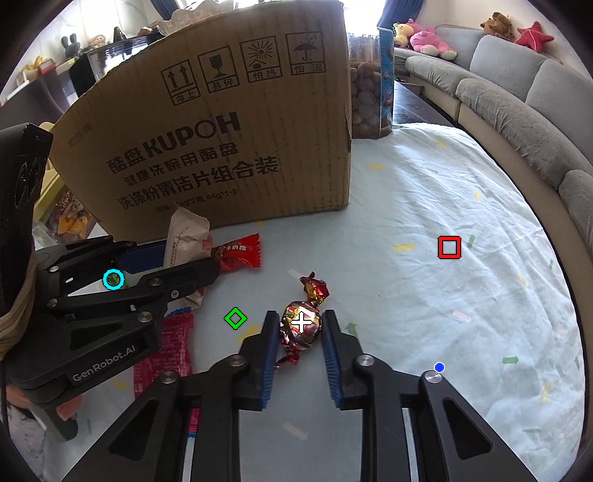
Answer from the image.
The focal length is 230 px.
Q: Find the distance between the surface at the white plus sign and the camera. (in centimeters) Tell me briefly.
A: Estimated at 11.4 centimetres.
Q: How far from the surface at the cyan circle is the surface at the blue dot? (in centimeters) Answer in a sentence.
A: The distance is about 26.6 centimetres.
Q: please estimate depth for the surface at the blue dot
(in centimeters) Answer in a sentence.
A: It's roughly 10.0 centimetres from the lens.
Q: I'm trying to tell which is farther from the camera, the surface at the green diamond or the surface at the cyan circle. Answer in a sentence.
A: The surface at the cyan circle is the more distant one.
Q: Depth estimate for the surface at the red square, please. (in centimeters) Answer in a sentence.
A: The camera is 14.3 centimetres from the surface at the red square.
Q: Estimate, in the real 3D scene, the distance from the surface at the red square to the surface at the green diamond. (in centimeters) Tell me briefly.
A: Around 15.7 centimetres, point to point.
